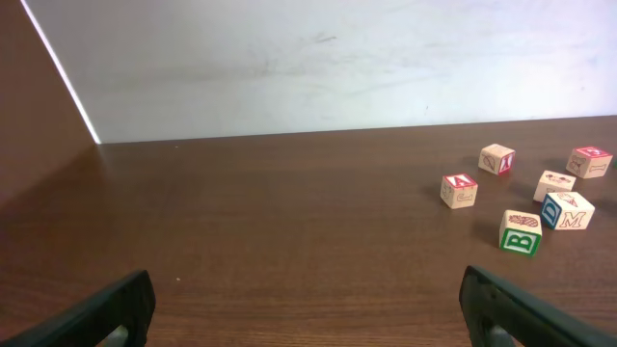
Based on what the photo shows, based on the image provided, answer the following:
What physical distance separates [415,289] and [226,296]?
0.593 ft

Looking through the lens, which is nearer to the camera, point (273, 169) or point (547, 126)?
point (273, 169)

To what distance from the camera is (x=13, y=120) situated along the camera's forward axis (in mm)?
530

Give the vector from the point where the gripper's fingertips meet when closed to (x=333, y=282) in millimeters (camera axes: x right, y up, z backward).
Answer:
(24, -72, -209)

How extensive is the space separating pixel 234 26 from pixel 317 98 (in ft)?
0.64

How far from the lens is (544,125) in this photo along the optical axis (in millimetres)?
561

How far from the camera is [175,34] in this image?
563 millimetres

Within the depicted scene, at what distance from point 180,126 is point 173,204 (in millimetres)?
262

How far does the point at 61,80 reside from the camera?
0.61 m

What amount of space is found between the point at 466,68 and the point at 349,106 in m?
0.21

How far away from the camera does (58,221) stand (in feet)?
1.46

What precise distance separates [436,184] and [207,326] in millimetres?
331

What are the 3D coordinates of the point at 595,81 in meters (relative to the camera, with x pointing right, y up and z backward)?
(0.502, 0.163, -0.544)

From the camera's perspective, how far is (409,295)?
0.934 feet

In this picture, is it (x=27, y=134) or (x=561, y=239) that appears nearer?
(x=561, y=239)

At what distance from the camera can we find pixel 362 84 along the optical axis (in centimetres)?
58.1

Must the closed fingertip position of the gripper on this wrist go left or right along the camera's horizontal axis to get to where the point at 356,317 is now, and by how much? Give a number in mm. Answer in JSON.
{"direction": "right", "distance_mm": 42}

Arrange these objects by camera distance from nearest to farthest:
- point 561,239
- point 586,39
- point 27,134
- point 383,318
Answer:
point 383,318 < point 561,239 < point 586,39 < point 27,134

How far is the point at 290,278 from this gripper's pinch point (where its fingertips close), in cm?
23.2

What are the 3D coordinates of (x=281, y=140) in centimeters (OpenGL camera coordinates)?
(-5.3, 6.7, -61.2)

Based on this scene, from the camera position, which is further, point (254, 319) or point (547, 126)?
point (547, 126)

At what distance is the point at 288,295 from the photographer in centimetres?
29.7

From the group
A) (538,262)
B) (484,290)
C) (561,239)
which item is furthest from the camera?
(561,239)

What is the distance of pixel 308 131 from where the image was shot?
0.64 m

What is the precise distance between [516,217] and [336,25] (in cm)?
40.5

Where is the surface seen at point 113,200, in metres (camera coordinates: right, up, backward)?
(-0.304, -0.039, -0.481)

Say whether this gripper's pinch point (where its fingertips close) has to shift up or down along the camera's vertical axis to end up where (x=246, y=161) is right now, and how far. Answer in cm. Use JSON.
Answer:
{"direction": "up", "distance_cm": 5.7}
